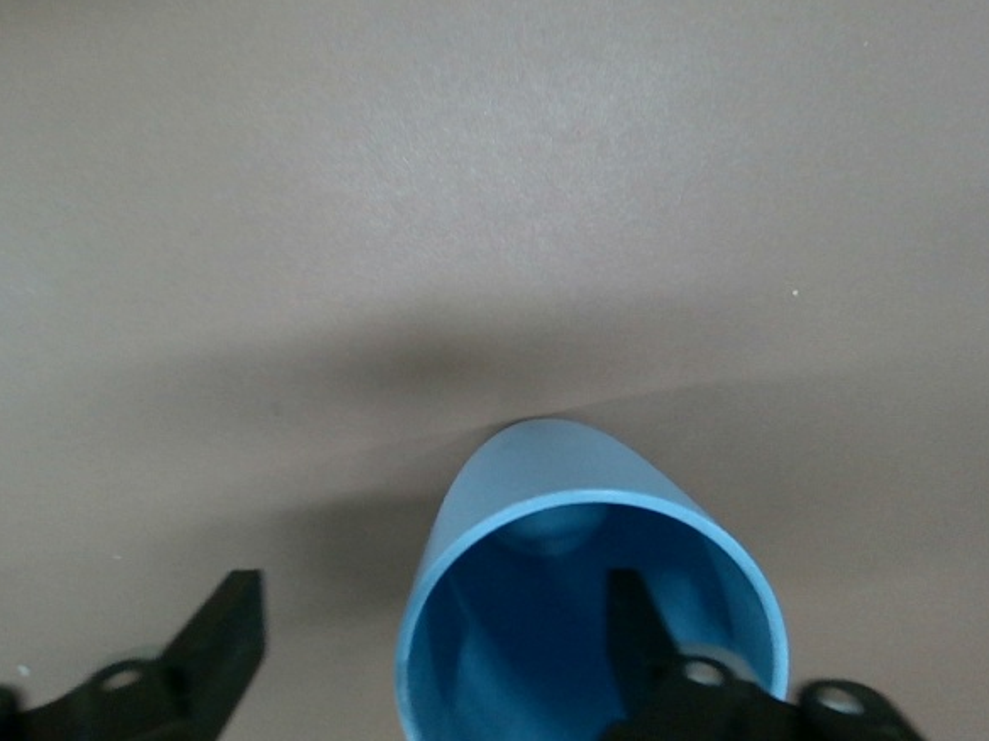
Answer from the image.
1. For a student exercise: find the displacement, in the gripper frame, from the fingertips to the blue cup. Write numbers in words.
Two centimetres right, three centimetres down, two centimetres forward.
